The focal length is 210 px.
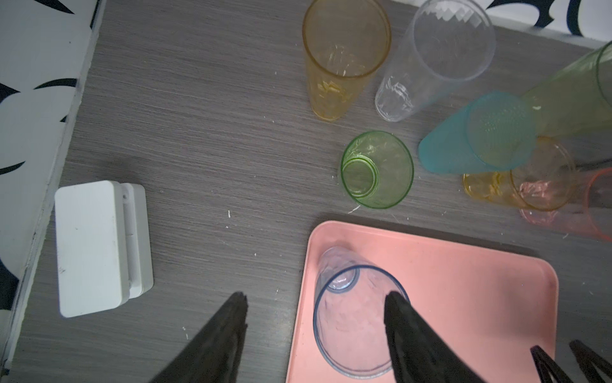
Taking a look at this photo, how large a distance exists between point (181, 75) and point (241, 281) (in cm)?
30.4

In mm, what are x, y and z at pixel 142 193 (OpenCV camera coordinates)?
(-245, 15, 304)

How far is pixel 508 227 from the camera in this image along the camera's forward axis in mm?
340

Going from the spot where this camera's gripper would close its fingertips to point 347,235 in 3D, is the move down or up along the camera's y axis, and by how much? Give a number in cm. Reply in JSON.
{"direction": "down", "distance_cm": 2.3}

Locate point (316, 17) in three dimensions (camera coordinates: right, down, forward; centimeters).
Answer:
(0.2, -15.2, 21.0)

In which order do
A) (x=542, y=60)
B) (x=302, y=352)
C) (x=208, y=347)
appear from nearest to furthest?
(x=208, y=347)
(x=302, y=352)
(x=542, y=60)

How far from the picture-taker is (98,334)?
0.294 m

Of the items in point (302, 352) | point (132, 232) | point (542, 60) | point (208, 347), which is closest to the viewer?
point (208, 347)

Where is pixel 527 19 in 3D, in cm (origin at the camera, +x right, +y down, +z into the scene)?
(38.3, -27.5, 38.3)

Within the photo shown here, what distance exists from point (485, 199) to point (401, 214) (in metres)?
0.116

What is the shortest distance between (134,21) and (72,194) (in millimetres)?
257

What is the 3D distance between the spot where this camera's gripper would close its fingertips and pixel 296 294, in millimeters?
242

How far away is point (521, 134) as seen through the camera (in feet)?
0.755

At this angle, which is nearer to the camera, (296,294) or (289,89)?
(296,294)

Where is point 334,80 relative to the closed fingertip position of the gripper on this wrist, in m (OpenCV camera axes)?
(0.021, -0.142, 0.109)

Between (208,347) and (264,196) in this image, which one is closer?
(208,347)

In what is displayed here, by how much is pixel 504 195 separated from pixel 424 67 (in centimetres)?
19.5

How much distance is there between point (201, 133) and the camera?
322mm

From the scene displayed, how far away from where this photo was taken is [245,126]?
32.7cm

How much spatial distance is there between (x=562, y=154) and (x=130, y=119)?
580 millimetres

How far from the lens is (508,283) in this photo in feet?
1.085

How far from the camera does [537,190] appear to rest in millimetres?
261

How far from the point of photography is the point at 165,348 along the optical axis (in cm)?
29.7

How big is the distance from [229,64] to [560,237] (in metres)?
0.586

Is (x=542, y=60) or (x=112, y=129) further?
(x=542, y=60)

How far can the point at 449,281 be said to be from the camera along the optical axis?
0.326 m

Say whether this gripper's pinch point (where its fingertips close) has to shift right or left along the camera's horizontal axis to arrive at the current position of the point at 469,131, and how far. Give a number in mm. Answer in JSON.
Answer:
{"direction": "right", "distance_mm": 165}
